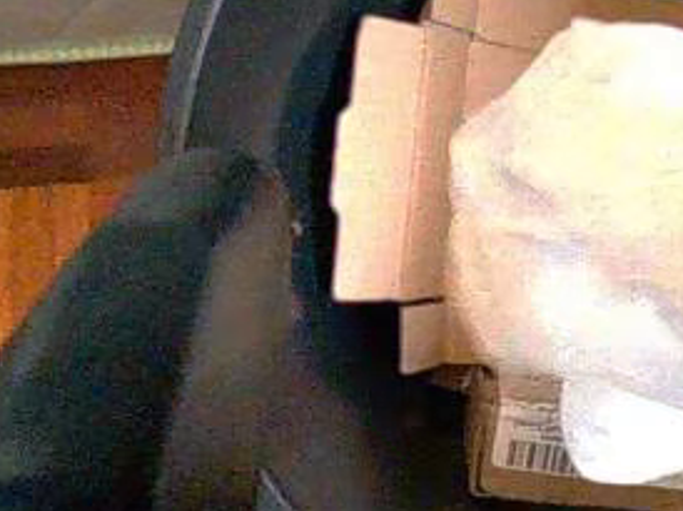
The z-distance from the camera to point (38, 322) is 6.8cm.
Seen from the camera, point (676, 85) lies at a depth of 9.8cm.
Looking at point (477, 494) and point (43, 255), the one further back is point (43, 255).
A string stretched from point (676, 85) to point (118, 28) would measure 50.3cm.
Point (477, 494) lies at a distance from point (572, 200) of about 26.4cm.
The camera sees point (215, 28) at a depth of 29.0cm.
